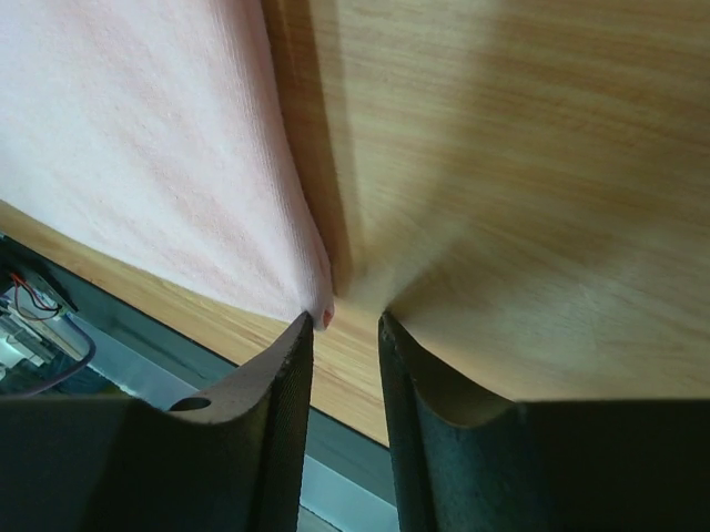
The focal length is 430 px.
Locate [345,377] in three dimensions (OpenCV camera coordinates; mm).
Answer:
(-2, 55, 207)

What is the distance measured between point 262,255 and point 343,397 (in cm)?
12.7

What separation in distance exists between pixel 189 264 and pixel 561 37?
0.131m

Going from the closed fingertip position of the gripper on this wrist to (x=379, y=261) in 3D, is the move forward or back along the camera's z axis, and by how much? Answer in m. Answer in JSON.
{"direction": "back", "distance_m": 0.024}

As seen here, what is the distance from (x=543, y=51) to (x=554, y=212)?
1.23 inches

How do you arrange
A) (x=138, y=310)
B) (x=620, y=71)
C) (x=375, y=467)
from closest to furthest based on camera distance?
(x=620, y=71) → (x=375, y=467) → (x=138, y=310)

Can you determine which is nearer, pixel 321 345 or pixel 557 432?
pixel 557 432

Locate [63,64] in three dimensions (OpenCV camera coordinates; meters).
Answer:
(-0.074, -0.052, 0.110)

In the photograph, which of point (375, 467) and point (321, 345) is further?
point (375, 467)

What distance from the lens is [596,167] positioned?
0.073 meters

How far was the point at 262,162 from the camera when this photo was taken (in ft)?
0.330

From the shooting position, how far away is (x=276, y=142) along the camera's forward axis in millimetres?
98

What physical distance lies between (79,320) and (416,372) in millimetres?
515

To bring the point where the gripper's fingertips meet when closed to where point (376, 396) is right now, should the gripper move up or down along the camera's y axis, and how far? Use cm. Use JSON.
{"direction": "down", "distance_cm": 4.2}

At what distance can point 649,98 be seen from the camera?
0.062 metres

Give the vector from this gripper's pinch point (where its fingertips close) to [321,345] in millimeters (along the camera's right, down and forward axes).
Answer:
(-12, 16, 45)

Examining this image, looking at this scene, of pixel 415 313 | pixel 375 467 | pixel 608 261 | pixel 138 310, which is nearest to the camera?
pixel 608 261

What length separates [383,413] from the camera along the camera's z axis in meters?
0.217

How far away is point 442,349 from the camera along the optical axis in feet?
0.468

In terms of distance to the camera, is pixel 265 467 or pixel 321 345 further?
pixel 321 345

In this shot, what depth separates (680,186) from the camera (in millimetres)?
69

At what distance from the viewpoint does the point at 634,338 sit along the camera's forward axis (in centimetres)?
9.7

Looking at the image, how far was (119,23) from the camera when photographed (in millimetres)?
91

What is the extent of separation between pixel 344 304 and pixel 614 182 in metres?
0.098

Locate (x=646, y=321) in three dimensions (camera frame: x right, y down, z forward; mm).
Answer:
(64, 12, 92)

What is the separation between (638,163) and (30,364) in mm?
1694

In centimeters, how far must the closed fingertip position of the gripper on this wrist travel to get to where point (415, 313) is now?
2.6
